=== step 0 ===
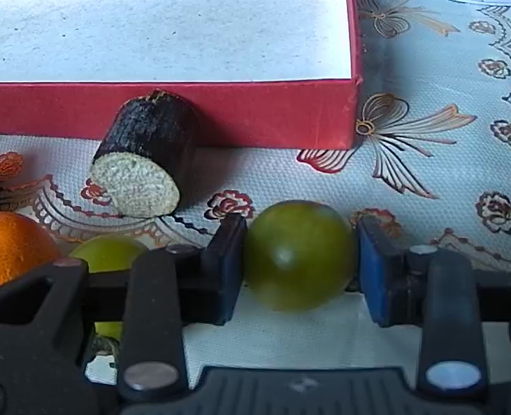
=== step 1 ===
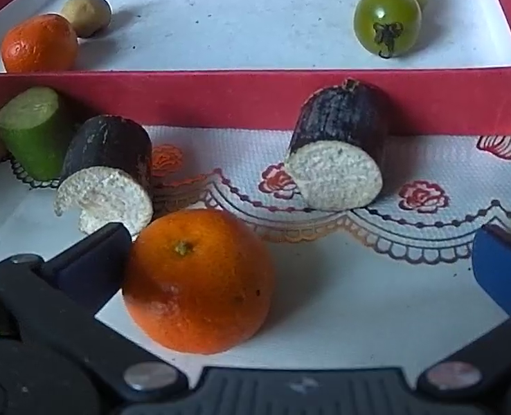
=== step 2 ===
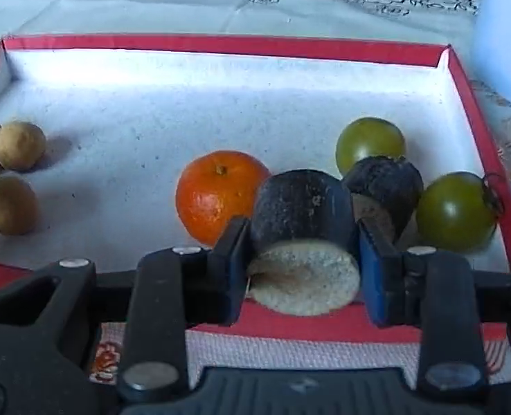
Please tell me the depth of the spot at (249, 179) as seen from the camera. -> 0.213 m.
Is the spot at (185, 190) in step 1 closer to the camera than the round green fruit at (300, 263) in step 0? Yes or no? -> No.
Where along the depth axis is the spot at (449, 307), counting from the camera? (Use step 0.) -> 0.075 m.
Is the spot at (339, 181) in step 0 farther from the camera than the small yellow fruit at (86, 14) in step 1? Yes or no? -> No.
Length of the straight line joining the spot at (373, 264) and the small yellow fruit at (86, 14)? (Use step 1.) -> 0.227 m.
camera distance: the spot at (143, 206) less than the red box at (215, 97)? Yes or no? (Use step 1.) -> Yes.
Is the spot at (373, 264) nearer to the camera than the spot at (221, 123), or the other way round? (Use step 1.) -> The spot at (373, 264).
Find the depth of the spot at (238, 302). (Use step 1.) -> 0.135 m.
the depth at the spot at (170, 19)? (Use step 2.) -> 0.427 m.
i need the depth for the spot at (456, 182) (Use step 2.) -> 0.202 m.
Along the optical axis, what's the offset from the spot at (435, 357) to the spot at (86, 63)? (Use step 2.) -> 0.271 m.
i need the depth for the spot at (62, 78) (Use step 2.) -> 0.345 m.
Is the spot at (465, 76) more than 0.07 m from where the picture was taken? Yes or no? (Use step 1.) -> Yes.
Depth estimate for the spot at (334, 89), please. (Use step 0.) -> 0.188 m.
